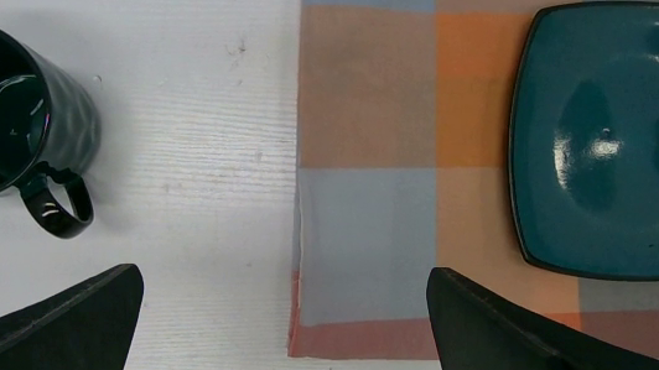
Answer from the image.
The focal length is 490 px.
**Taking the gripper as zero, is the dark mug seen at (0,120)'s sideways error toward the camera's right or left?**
left

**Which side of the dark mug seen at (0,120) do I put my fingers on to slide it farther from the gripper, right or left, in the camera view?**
right

